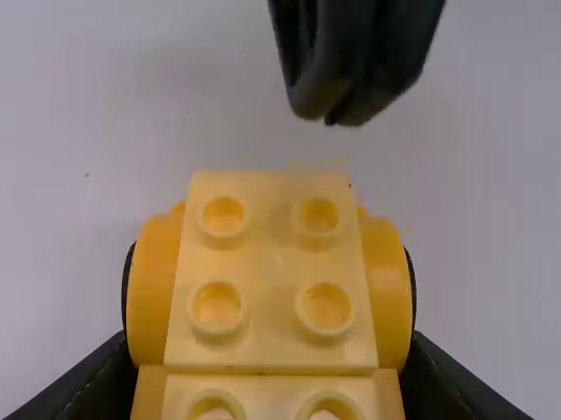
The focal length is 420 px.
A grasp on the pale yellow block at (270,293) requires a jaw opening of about 3cm.
